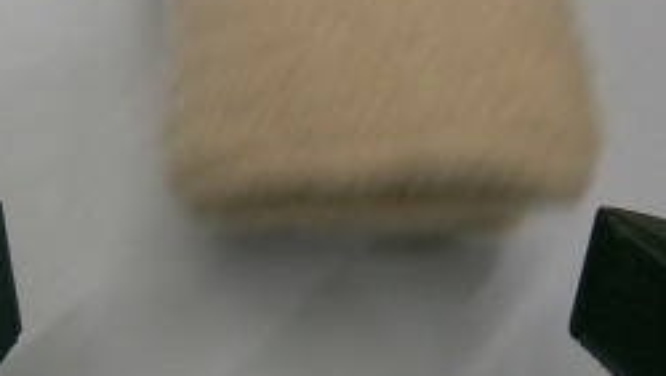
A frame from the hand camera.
the point at <315, 153> camera distance	90 millimeters
which farther the point at <238, 150> or the point at <398, 308>	the point at <398, 308>
the point at <182, 284> z-depth	116 millimeters
sensor-to-point at <174, 294> distance	115 millimeters
3D dist the point at <398, 308> to the point at <238, 150>	54 millimeters
